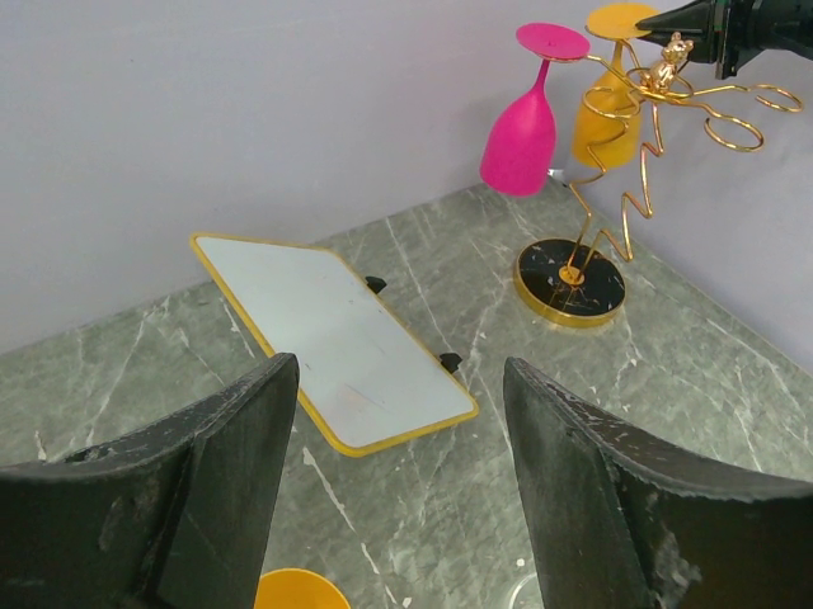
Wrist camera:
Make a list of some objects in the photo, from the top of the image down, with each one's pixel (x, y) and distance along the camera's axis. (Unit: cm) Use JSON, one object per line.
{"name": "pink wine glass", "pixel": [518, 152], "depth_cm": 56.5}
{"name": "white board with yellow edge", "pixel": [369, 385], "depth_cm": 45.8}

